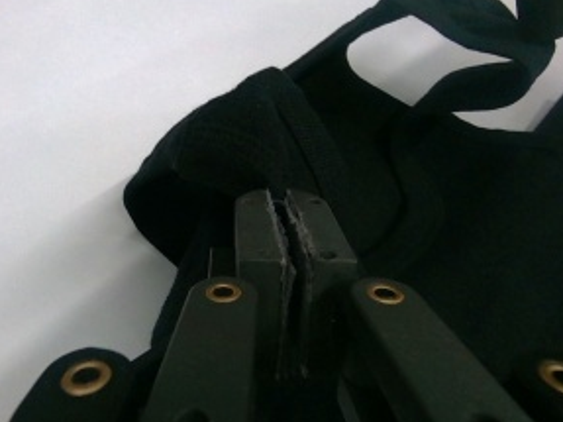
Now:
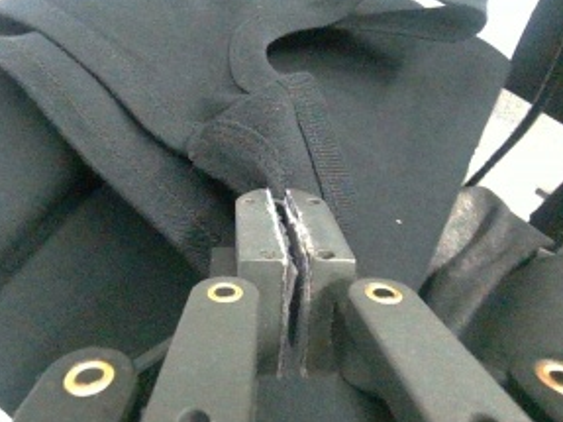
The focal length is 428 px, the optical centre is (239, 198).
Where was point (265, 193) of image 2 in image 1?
moved
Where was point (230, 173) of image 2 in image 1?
moved
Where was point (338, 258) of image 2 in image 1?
on the gripper
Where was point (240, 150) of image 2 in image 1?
moved
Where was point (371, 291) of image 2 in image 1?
on the gripper
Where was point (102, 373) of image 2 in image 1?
on the gripper
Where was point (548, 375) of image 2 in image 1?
on the gripper
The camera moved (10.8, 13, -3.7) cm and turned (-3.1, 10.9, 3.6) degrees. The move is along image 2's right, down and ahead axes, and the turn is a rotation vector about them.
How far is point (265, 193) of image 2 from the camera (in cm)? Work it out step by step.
Match in image 1: it moved, so can't triangulate
Estimated depth ≈ 12.3 cm
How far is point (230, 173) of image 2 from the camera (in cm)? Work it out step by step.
Match in image 1: it moved, so can't triangulate
Estimated depth ≈ 14.8 cm
